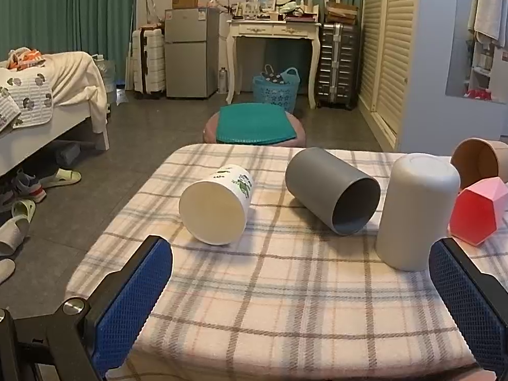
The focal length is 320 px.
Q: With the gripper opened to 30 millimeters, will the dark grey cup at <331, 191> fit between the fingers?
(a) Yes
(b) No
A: b
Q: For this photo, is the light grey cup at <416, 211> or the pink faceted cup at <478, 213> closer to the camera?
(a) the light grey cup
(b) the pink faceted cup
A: a
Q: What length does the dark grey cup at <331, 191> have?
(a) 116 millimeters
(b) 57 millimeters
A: a
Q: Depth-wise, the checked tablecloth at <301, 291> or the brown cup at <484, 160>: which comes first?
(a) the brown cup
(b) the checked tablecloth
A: b
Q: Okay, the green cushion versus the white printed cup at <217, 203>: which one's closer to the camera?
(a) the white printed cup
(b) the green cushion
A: a
